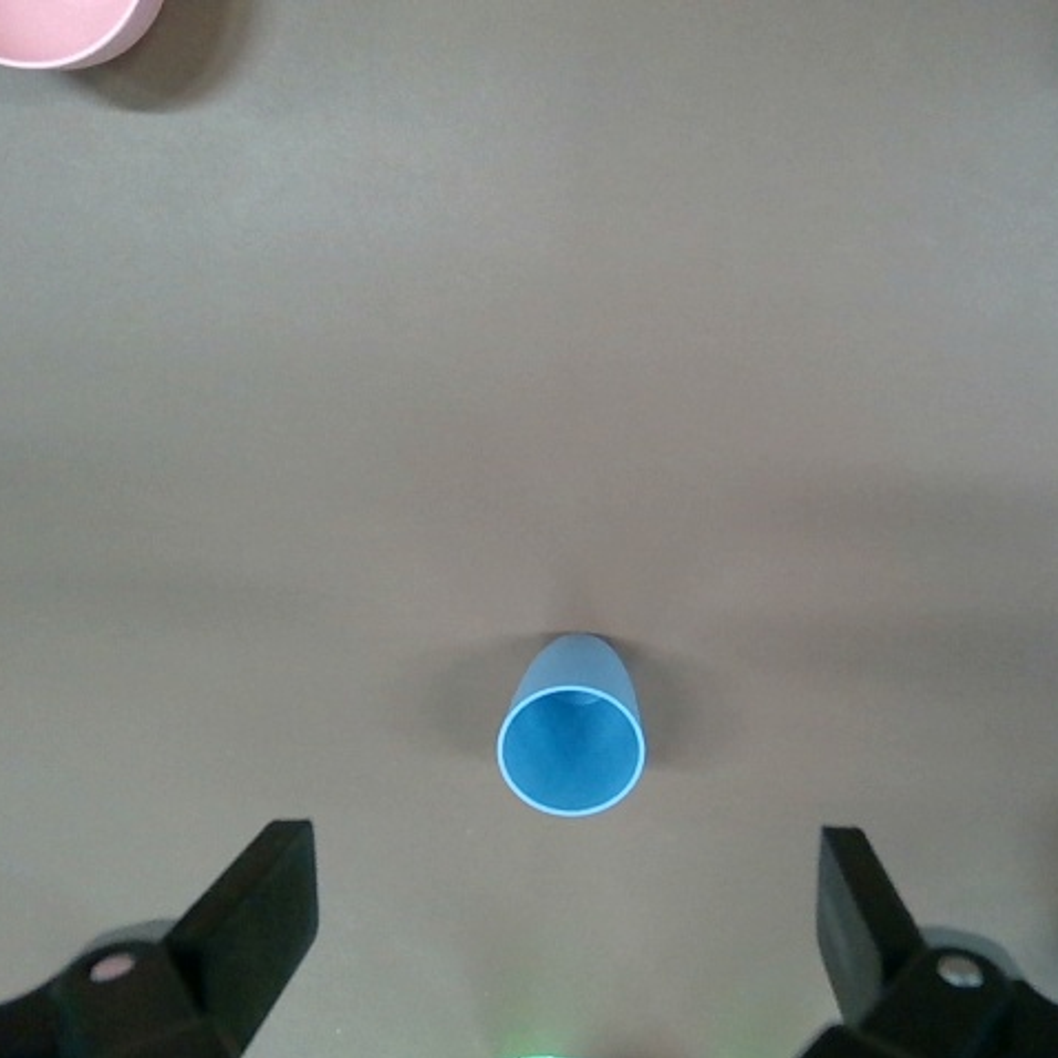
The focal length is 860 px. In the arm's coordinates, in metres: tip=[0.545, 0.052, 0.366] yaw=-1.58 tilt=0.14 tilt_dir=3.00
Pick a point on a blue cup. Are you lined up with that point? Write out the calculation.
Blue cup: pixel (569, 735)
Spot straight below the gripper: (618, 480)
Gap right in the image ≈ -0.033 m
Gap up in the image ≈ -0.158 m
Image right, in the arm's axes = (cos(yaw), sin(yaw)) = (cos(-1.58), sin(-1.58)) = (-0.009, -1.000)
Image up, in the arm's axes = (-sin(yaw), cos(yaw)) = (1.000, -0.009)
Move = gap right × image right + gap up × image up = -0.033 × (-0.009, -1.000) + (-0.158) × (1.000, -0.009) = (-0.158, 0.034) m
Goal = tip + move = (0.545, 0.052) + (-0.158, 0.034) = (0.387, 0.086) m
Distance to move = √((-0.158)² + 0.034²) = 0.162 m
Lined up (within 0.02 m)? 0.162 ≥ 0.02, so no
